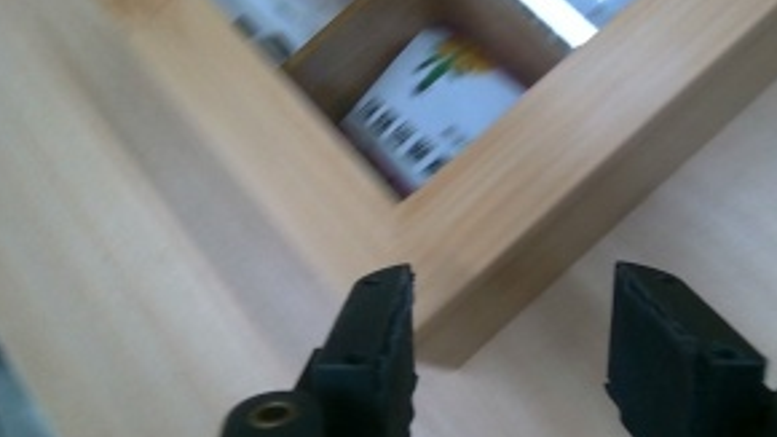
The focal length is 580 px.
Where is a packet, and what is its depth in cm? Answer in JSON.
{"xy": [440, 95], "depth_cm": 16.5}
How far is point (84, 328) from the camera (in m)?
0.234
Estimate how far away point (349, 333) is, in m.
0.078
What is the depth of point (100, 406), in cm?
22.6
